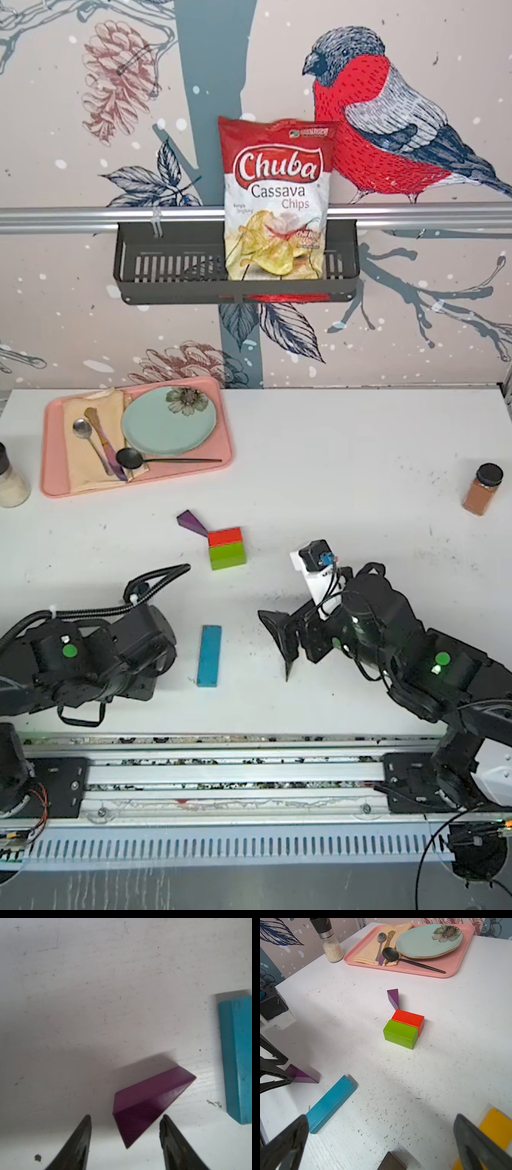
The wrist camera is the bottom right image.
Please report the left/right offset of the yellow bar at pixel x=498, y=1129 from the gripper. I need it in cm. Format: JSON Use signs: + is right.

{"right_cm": 14.3}

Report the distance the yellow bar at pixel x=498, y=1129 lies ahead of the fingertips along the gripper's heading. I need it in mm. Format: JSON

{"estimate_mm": 52}

